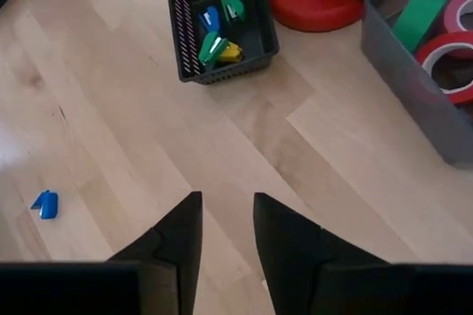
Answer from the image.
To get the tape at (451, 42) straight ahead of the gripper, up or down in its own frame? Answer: The gripper should go up.
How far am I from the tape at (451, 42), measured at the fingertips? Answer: approx 10.7 inches
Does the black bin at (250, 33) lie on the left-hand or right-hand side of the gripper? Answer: Right, that's it.
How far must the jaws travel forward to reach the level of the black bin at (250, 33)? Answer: 11.8 inches along the approach axis.
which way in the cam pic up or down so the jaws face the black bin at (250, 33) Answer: Go up.
